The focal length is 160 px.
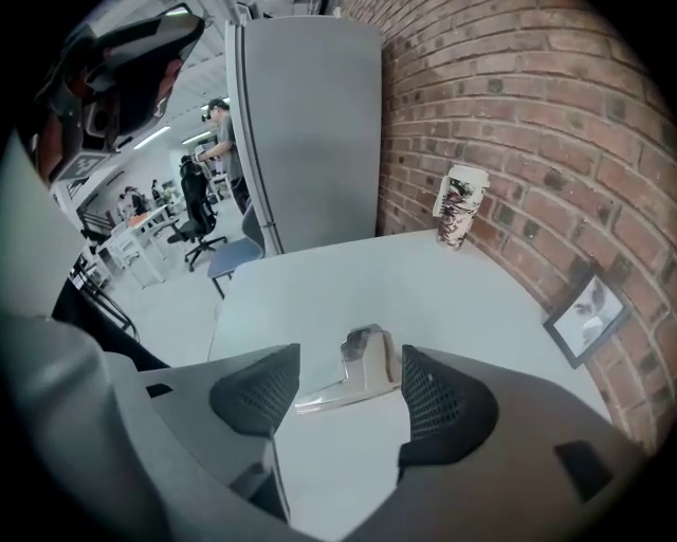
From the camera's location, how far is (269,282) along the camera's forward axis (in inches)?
11.16

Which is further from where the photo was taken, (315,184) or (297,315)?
(315,184)

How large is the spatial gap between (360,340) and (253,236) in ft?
2.725

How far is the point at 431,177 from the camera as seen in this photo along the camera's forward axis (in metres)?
0.439

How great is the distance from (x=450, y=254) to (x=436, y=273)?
8.8cm

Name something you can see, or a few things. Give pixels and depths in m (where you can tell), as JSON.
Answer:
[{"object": "grey cabinet", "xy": [308, 115]}, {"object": "white desk", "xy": [348, 285], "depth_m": 0.272}, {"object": "paper cup", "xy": [461, 206], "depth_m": 0.268}]

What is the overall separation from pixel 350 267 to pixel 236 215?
10.426ft

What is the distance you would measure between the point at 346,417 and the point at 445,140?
0.621 metres

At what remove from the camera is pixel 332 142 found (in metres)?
0.493

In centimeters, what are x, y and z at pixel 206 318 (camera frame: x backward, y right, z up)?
(-102.4, -111.9, -39.6)

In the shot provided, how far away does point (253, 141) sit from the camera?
412 millimetres

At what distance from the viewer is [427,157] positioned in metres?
0.422

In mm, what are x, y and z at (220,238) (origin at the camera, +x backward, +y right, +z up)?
(-1782, -1650, 401)

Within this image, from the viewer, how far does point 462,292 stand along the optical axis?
0.800ft

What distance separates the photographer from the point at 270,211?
0.591 meters

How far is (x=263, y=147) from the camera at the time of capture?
1.435ft

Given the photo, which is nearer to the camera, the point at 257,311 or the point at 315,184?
the point at 257,311

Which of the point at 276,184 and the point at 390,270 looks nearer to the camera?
the point at 390,270
